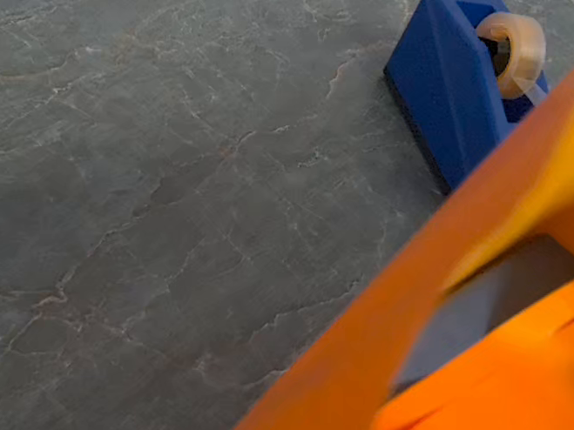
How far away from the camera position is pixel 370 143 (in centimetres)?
38.0

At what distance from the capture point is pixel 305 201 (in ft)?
1.08

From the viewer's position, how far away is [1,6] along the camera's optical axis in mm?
345

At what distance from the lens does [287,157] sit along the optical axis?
346 millimetres

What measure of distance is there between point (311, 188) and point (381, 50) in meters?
0.16

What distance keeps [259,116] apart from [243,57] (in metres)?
0.05

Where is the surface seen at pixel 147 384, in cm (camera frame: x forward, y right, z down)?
(23.8, -5.8, 6.6)

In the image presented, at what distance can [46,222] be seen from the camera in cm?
26.8

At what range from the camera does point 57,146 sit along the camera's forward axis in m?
0.30

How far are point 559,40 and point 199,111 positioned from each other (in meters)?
0.38

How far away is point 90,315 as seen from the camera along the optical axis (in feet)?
0.81

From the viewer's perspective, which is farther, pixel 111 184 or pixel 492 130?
pixel 492 130

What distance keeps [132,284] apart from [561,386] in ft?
0.62

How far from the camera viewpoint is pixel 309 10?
1.475 ft

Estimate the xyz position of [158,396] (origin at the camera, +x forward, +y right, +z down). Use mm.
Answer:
(236, -53, 70)

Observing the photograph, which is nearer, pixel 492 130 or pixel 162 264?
pixel 162 264

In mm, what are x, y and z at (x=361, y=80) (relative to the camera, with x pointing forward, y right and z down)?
(417, 50, -87)

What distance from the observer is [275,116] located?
366 millimetres

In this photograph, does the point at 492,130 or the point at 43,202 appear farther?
the point at 492,130

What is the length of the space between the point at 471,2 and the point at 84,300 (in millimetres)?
292

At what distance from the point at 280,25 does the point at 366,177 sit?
13.5cm
